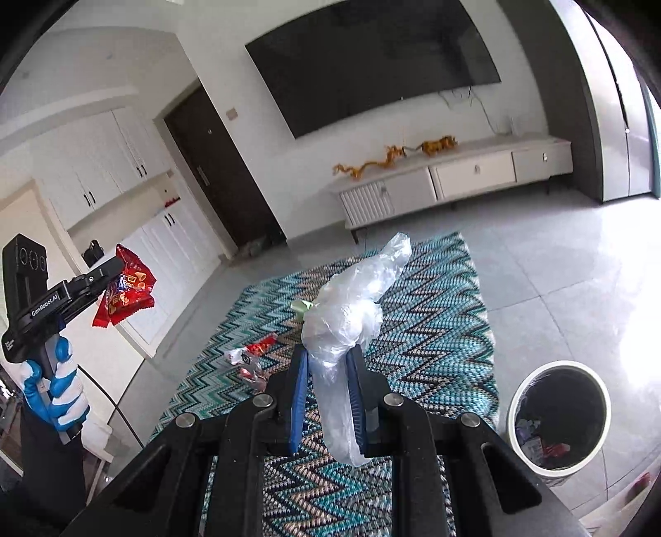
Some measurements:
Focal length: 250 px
* **shallower of the surface at (216,274) and the surface at (361,201):** the surface at (361,201)
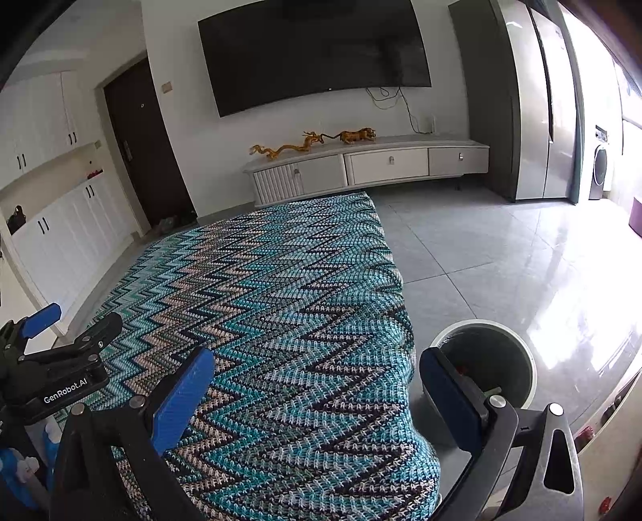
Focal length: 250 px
* **shallower of the surface at (522,322) and the surface at (484,443):** the surface at (484,443)
